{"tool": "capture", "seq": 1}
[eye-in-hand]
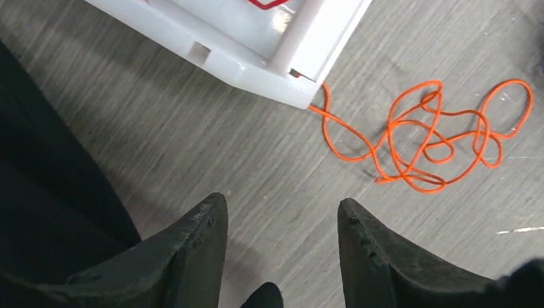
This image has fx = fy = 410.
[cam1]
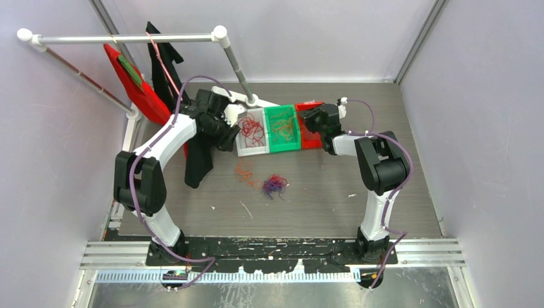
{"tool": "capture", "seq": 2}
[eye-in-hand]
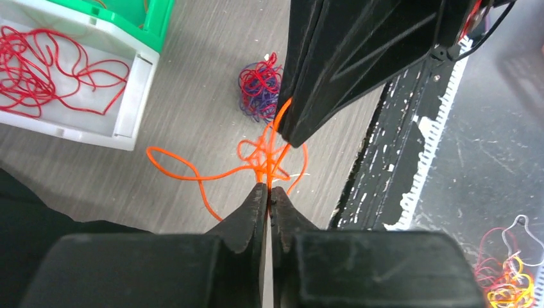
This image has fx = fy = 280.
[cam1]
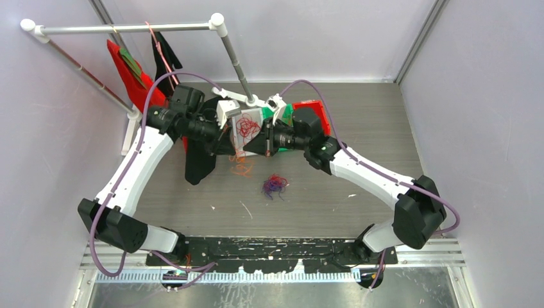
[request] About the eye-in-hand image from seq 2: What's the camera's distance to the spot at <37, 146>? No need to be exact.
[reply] 32 cm
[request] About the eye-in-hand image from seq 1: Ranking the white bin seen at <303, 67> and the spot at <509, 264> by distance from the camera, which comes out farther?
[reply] the spot at <509, 264>
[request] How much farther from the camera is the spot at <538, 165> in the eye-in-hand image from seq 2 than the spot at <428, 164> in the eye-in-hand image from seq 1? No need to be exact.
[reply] 29 cm
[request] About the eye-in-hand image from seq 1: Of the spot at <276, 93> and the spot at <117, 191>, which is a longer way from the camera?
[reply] the spot at <117, 191>
